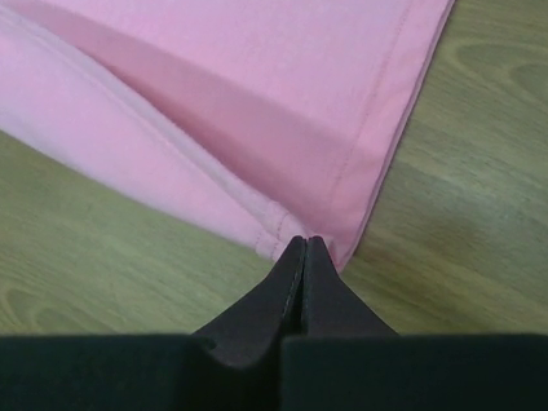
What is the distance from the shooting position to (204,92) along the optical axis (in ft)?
0.87

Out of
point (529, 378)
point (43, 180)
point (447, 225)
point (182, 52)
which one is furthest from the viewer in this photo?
point (43, 180)

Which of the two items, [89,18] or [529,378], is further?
[89,18]

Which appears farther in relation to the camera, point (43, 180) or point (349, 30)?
point (43, 180)

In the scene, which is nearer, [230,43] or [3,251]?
[230,43]

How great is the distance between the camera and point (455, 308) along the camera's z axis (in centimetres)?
22.3

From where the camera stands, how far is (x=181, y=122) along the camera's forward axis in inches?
10.56

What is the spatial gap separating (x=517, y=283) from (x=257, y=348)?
178 mm

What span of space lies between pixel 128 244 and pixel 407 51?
0.17 meters

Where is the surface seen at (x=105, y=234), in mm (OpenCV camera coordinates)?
(-89, 15, 283)

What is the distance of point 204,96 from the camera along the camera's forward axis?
0.27 metres

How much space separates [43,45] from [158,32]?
6.3 cm

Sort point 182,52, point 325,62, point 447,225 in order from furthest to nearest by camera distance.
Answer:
point 182,52 > point 325,62 > point 447,225

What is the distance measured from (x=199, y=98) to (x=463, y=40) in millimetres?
133

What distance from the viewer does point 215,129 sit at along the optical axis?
26.2 centimetres

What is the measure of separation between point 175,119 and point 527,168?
0.17m

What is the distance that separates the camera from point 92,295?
284mm

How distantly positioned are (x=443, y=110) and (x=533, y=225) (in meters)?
0.07

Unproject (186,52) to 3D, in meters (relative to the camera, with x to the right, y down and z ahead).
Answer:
(-0.045, -0.080, 0.270)

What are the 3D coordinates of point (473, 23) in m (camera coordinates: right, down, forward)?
(0.093, -0.084, 0.226)

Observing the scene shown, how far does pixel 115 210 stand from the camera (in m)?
0.28

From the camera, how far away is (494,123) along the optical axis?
221 mm

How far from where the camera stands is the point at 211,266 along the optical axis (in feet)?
0.86
